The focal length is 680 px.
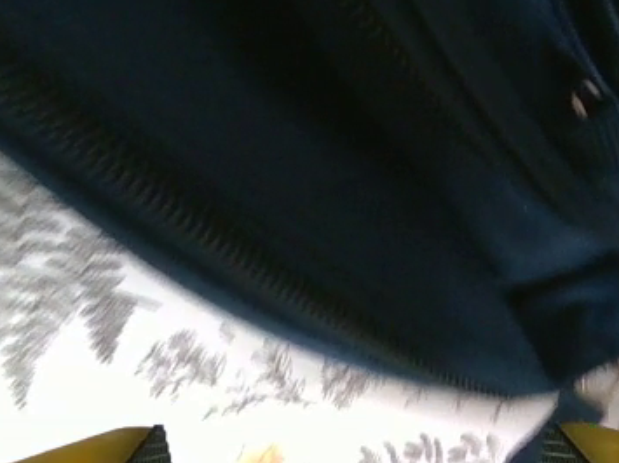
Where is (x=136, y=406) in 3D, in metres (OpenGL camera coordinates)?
(-0.040, -0.040, -0.159)

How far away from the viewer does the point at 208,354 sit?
0.555 ft

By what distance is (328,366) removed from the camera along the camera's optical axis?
0.197 metres

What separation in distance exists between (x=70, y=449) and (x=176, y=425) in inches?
3.36

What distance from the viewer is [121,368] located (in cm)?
15.4

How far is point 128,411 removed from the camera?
0.158m

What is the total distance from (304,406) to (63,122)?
12.8cm

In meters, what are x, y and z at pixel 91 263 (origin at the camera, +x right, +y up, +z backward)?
(-0.045, -0.007, -0.144)

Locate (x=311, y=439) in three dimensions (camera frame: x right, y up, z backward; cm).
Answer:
(0.1, -6.0, -19.9)

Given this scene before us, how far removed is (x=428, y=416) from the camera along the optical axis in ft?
0.770

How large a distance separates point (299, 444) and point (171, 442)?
0.141 feet

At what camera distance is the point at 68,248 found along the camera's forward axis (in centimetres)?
14.1

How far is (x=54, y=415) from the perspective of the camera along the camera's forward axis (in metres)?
0.147

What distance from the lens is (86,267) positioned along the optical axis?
0.472ft

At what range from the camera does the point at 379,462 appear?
0.731 feet
